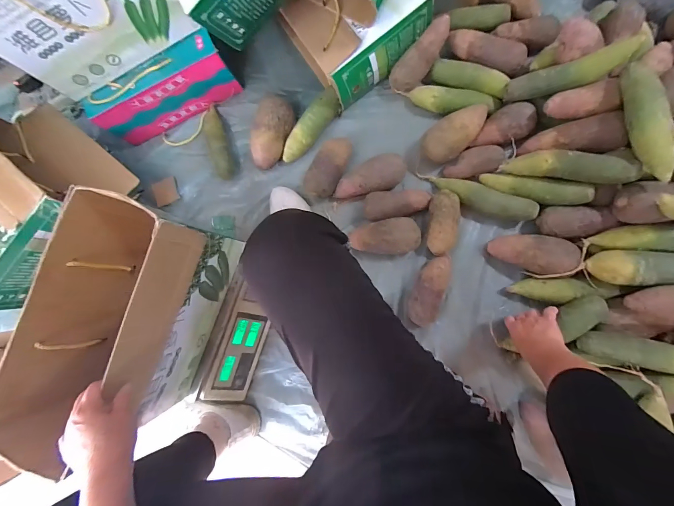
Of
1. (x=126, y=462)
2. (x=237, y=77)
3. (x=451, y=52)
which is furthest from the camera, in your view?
(x=237, y=77)

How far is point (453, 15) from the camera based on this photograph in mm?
732

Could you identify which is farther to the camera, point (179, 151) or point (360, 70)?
point (179, 151)

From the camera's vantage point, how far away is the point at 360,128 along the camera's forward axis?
2.526 ft

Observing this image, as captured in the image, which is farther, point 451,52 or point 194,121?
point 194,121

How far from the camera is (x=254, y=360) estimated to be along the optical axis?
73.5 centimetres

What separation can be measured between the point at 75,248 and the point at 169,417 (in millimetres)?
410

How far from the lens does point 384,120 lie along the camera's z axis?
2.517 feet

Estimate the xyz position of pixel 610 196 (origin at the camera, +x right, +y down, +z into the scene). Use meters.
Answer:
(0.552, -0.114, 0.618)

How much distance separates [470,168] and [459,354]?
0.410m

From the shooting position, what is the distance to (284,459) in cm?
72.2

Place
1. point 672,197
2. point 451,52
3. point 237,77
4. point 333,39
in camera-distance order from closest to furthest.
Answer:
1. point 672,197
2. point 333,39
3. point 451,52
4. point 237,77

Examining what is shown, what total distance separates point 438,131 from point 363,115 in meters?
0.201

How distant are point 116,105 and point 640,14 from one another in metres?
1.114

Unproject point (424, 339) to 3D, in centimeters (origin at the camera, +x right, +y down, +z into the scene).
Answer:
(19.5, 19.3, 68.3)

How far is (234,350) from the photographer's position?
0.702 metres

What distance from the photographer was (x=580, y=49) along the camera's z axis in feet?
1.986

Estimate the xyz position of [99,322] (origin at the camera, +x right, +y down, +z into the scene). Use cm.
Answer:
(-40.7, 11.9, 52.5)

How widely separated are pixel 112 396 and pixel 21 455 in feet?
0.730

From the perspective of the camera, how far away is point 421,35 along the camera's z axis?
2.239 feet

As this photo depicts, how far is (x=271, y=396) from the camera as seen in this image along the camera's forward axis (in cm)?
74.2

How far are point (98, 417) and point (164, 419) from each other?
0.333 m

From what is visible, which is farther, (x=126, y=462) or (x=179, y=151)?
(x=179, y=151)
